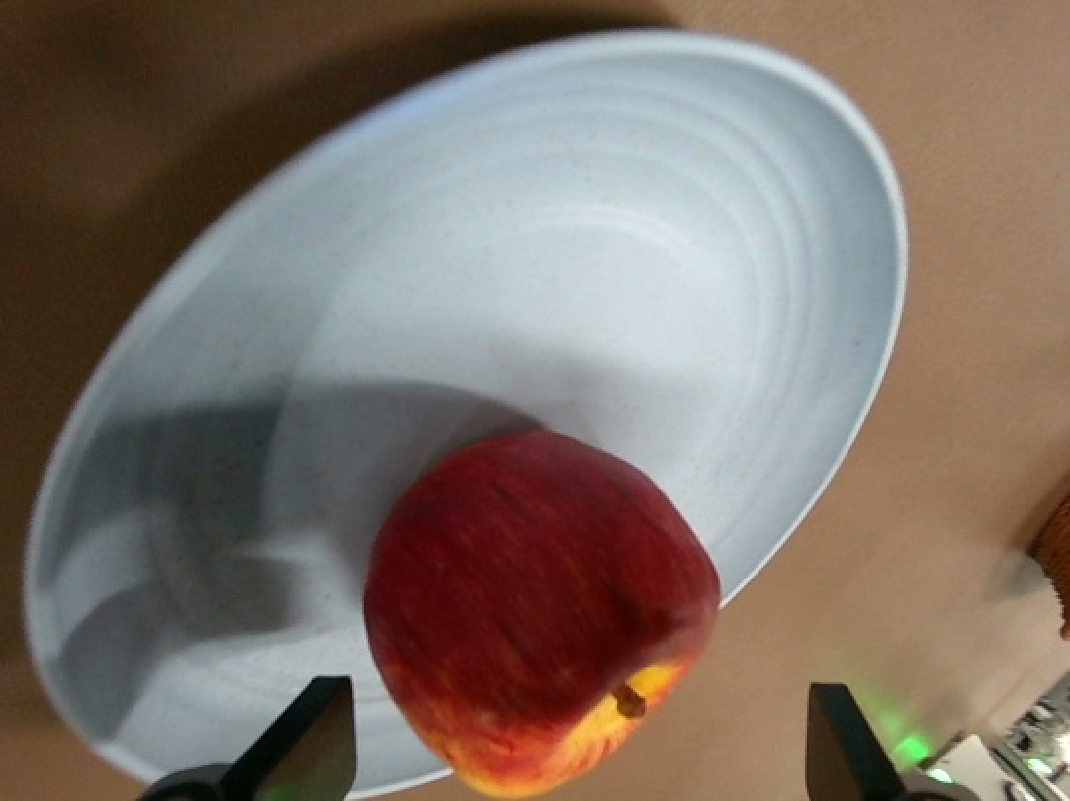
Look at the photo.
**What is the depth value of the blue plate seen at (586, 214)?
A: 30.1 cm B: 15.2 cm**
B: 15.2 cm

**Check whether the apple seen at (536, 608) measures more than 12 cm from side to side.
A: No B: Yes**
A: No

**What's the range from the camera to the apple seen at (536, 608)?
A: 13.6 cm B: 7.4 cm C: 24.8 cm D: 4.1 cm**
A: 13.6 cm

